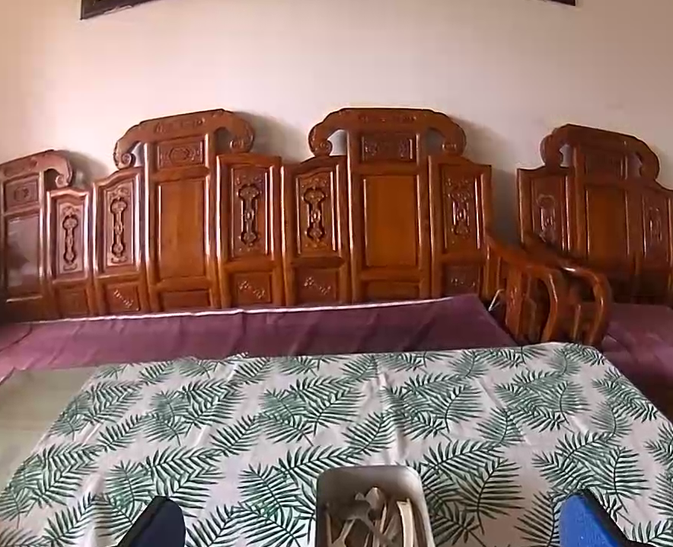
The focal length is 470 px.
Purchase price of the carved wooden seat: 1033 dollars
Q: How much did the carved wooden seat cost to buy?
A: 1033 dollars
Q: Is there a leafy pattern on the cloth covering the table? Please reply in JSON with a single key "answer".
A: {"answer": "yes"}
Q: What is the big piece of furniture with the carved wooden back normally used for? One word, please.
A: Sitting
Q: camera to the white cloth located at (298, 412) distance pls
I need it in inches.
A: It's 28.9 in away.
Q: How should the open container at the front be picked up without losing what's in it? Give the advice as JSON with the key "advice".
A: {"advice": "Grip it firmly by its sides, keep it upright and lift it slowly so the loose items inside don't spill out."}
Q: Work out how far pixel (532, 500) is from the camera's viewpoint. I need it in inches.
A: Pixel (532, 500) sits about 20.0 in away.
Q: Let me know whether pixel (116, 215) is farther from the camera than 31 in. Write 1 for yes and 0 for no.
A: 1
